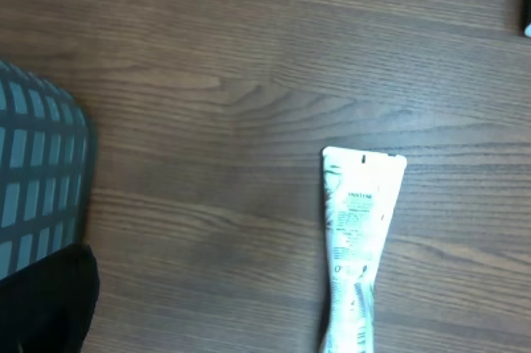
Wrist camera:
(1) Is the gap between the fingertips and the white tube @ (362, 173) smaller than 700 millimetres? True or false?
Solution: True
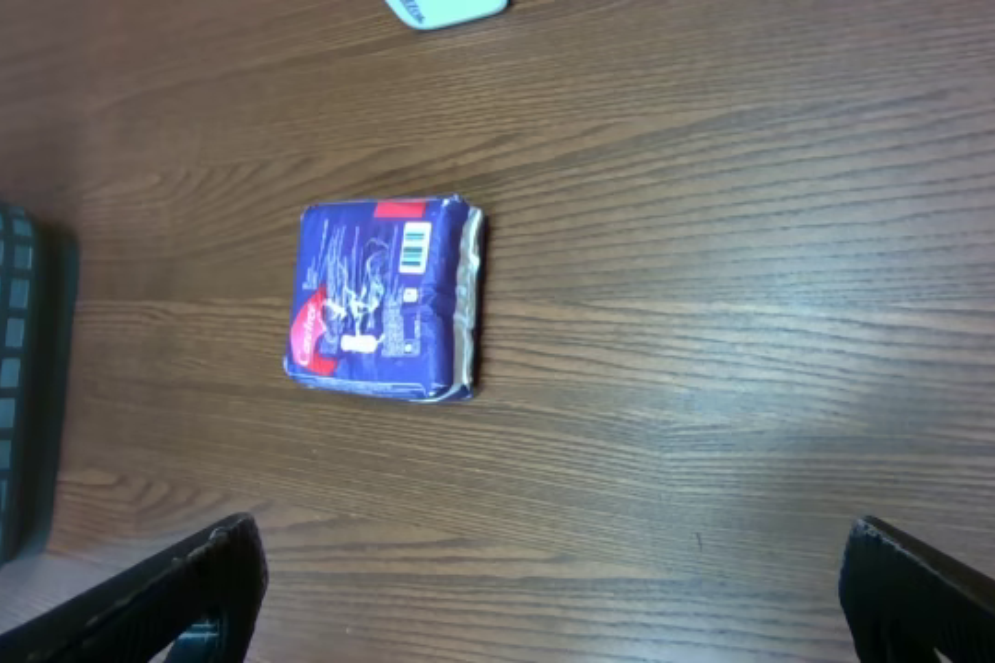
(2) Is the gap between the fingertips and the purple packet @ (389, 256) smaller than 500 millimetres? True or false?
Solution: True
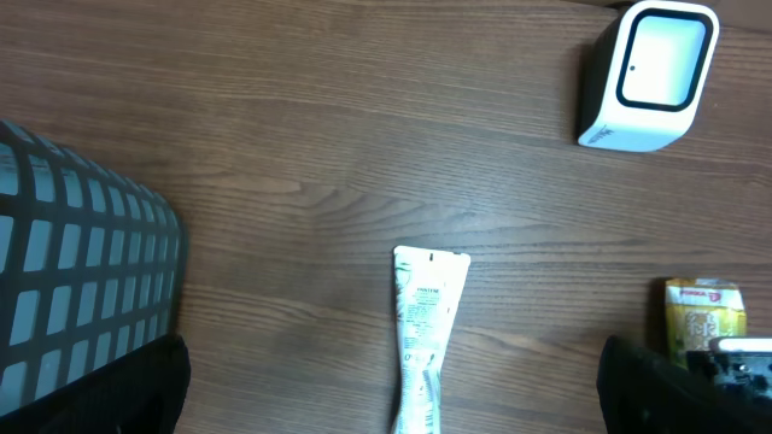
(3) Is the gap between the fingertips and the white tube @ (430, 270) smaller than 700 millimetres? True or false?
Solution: True
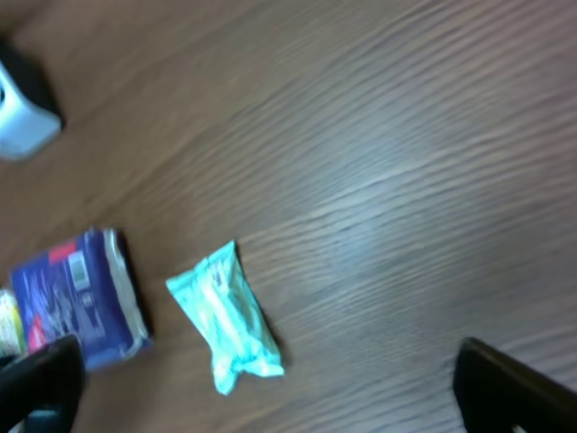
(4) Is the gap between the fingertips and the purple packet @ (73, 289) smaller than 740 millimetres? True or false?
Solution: True
